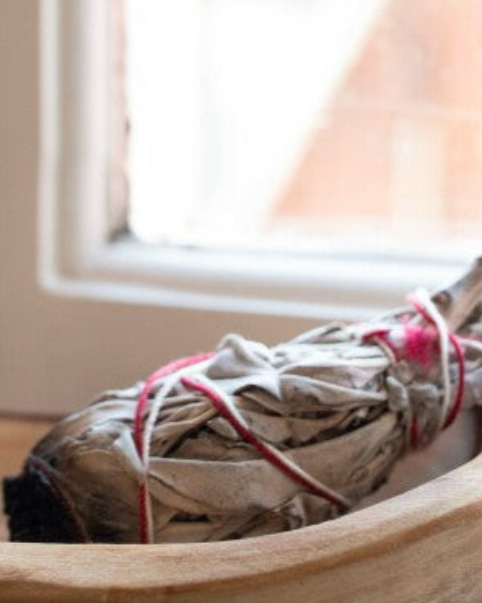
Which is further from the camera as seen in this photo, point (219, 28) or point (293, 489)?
point (219, 28)

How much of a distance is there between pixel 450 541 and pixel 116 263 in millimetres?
275

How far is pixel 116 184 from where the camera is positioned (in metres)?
0.65

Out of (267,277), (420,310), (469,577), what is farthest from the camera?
(267,277)

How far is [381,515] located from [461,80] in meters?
0.26

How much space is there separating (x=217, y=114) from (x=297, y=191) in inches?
2.1

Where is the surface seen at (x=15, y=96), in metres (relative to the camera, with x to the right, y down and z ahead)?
(-0.09, -0.08, 0.64)

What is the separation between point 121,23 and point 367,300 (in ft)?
0.53

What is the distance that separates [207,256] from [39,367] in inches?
3.3

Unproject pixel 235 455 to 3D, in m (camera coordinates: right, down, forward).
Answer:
(0.00, 0.04, 0.44)

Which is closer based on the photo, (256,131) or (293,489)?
(293,489)

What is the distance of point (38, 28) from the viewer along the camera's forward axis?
2.08 ft

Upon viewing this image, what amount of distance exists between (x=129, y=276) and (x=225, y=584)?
0.28 meters

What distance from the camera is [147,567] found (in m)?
0.37

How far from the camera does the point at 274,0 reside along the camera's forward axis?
656mm

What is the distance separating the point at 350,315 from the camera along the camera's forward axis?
0.57 metres

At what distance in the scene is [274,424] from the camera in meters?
0.45

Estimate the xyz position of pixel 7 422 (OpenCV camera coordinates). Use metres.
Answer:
(-0.08, 0.04, 0.57)

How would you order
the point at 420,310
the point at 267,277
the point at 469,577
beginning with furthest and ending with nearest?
the point at 267,277, the point at 420,310, the point at 469,577

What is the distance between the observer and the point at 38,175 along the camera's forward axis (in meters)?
0.64

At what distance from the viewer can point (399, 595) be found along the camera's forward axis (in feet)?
1.28

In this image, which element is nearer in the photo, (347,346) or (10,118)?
(347,346)

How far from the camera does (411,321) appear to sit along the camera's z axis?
48 centimetres
